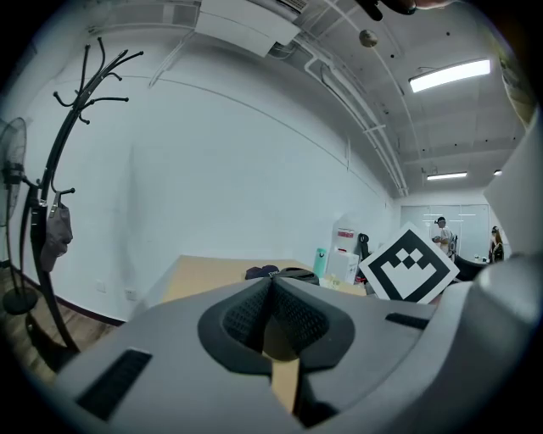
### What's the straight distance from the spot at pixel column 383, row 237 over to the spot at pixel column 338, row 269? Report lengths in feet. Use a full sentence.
The spot at pixel column 338, row 269 lies at a distance from the spot at pixel column 383, row 237 of about 9.3 ft.

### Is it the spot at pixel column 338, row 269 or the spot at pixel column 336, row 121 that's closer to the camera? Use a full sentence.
Of the spot at pixel column 336, row 121 and the spot at pixel column 338, row 269, the one nearer the lens is the spot at pixel column 338, row 269.

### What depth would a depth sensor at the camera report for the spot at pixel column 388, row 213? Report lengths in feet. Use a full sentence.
The spot at pixel column 388, row 213 lies at roughly 10.6 ft from the camera.

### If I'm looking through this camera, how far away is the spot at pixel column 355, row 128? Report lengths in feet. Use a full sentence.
The spot at pixel column 355, row 128 is at a depth of 7.3 ft.

